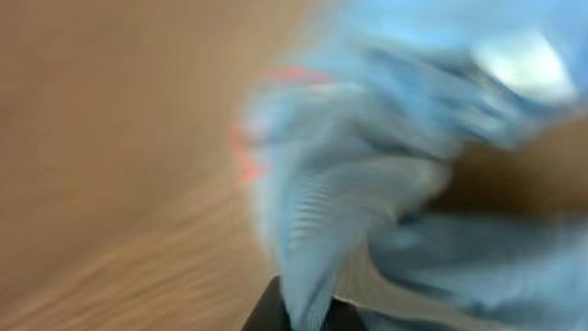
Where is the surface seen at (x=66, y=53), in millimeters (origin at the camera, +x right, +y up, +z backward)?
(-135, 66, -244)

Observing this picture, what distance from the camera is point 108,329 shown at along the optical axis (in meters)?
0.26

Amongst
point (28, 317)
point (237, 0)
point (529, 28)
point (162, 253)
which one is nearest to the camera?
point (529, 28)

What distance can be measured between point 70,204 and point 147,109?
0.08m

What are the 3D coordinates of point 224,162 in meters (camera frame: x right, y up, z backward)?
(-0.038, 0.002, -0.231)

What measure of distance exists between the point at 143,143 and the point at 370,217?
0.14 m

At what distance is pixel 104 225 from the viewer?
25.3 cm

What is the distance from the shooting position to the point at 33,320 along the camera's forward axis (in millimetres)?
274

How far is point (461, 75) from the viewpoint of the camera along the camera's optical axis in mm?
197

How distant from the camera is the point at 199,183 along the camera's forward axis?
23.6cm

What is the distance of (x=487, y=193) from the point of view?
0.20 m

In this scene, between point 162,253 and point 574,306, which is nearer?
point 574,306

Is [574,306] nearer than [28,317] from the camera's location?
Yes

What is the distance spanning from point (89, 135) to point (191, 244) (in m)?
0.09

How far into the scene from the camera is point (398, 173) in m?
0.21

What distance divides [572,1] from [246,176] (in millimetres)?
181

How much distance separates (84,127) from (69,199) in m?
0.05

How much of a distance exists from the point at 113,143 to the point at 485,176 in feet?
0.68

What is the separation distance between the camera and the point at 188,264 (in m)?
0.24

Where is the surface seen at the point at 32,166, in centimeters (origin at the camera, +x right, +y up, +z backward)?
(-16.3, -0.1, -25.9)

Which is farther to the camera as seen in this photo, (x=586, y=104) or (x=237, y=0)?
(x=237, y=0)

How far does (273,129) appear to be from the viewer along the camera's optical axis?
0.22 meters

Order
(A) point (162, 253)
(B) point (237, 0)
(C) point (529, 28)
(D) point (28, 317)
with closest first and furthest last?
(C) point (529, 28), (B) point (237, 0), (A) point (162, 253), (D) point (28, 317)
